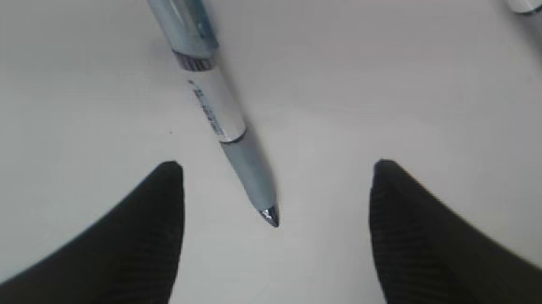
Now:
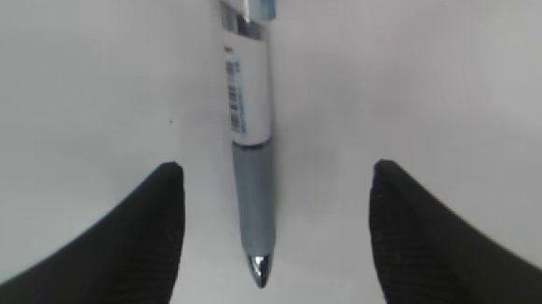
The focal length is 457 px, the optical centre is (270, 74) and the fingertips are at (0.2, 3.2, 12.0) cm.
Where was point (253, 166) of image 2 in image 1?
[241, 153]
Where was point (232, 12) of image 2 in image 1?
[183, 56]
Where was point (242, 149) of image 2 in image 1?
[227, 144]
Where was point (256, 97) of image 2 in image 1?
[223, 108]
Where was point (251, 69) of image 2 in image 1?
[213, 90]
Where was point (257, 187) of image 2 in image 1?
[248, 166]
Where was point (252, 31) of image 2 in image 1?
[203, 63]
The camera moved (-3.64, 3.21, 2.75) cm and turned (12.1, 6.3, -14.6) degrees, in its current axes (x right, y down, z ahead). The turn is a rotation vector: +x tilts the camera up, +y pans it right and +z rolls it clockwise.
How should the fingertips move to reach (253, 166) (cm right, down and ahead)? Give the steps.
In image 1: (241, 153)
Lens distortion: small
Without the rotation = (241, 153) rotated by (-12.1, -6.3, 14.6) degrees = (154, 241)
Shift in x = 154 - 253 = -99 px
Pixels from centre = 154 - 270 = -116 px
Depth = (focal length * move right - pixels from centre * move ahead) / shift = (457 * (-3.64) - (-116) * 2.75) / (-99) = (-1663.48 - (-319)) / (-99) = -1344.48 / (-99) = 13.6 cm
Right of the camera = (x - centre x) * depth / focal length = (253 - 270) * 13.6 / 457 = -0.5 cm
Down from the camera = (y - centre y) * depth / focal length = (166 - 74) * 13.6 / 457 = 2.7 cm
Offset = (right, down, depth) - fingertips = (-0.5, 2.7, 13.6) - (0.2, 3.2, 12.0) = (-0.7, -0.5, 1.6) cm
Between the fingers? no
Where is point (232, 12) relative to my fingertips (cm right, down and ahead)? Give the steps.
In image 1: (183, 56)
Lens distortion: small
Without the rotation = (183, 56) rotated by (-12.1, -6.3, 14.6) degrees = (124, 124)
Shift in y = 124 - 12 = 112 px
Pixels from centre = 124 - 74 = 50 px
Depth = (focal length * move down - pixels from centre * move ahead) / shift = (457 * 3.21 - 50 * 2.75) / 112 = (1466.97 - 137.5) / 112 = 1329.47 / 112 = 11.9 cm
Right of the camera = (x - centre x) * depth / focal length = (232 - 270) * 11.9 / 457 = -1.0 cm
Down from the camera = (y - centre y) * depth / focal length = (12 - 74) * 11.9 / 457 = -1.6 cm
Offset = (right, down, depth) - fingertips = (-1.0, -1.6, 11.9) - (0.2, 3.2, 12.0) = (-1.2, -4.8, -0.1) cm
Between the fingers? no
